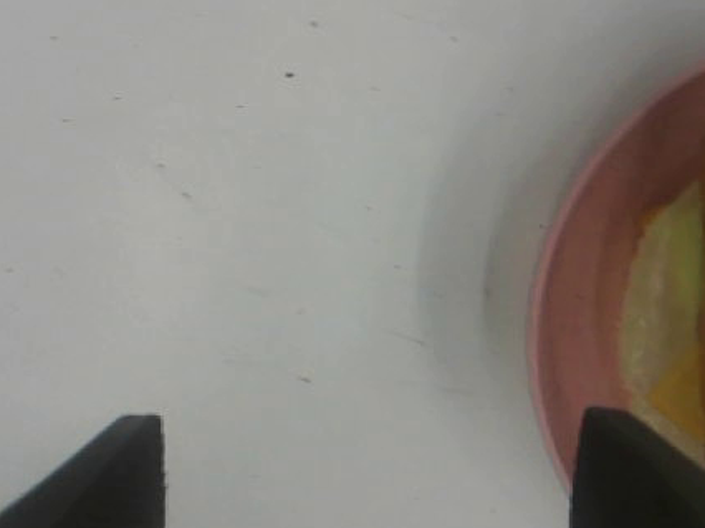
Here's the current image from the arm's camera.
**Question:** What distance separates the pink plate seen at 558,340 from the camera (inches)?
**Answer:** 11.3

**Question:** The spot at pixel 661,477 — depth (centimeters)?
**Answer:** 9.5

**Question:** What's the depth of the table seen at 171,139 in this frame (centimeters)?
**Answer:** 30.1

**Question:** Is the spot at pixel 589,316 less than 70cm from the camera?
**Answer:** yes

